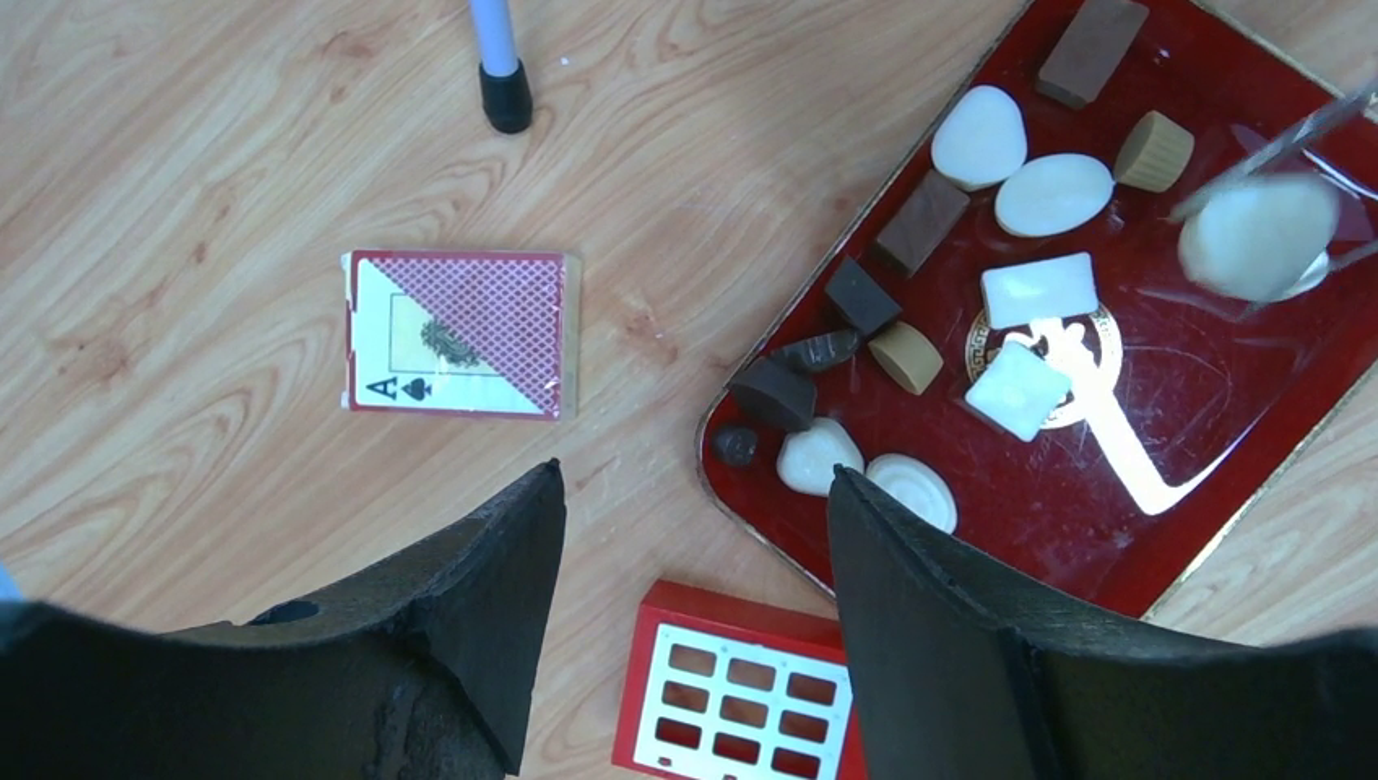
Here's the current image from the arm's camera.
<question>Determine which object is narrower in real life: the playing card or the white block at (1035,291).</question>
<answer>The white block.</answer>
<question>Which 3D move takes the white block at (1035,291) to the playing card at (462,337), stated as camera left/right, up/down and forward/back distances?</question>
<answer>Left 21.2 cm, down 1.4 cm, forward 3.0 cm.</answer>
<question>Which side is the playing card on compared to the red tray at (1232,382) in the image, right or left?</question>
<answer>Left.</answer>
